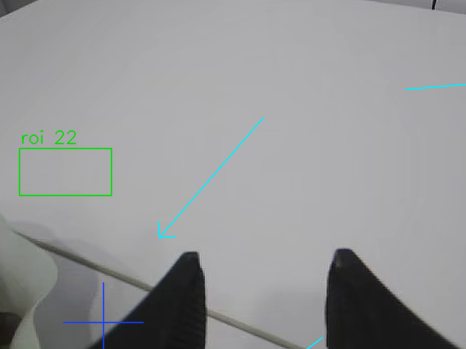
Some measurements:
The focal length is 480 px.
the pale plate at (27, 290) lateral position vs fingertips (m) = left: 0.139
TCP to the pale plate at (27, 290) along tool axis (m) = 0.136
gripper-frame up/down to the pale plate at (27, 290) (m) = down: 0.115
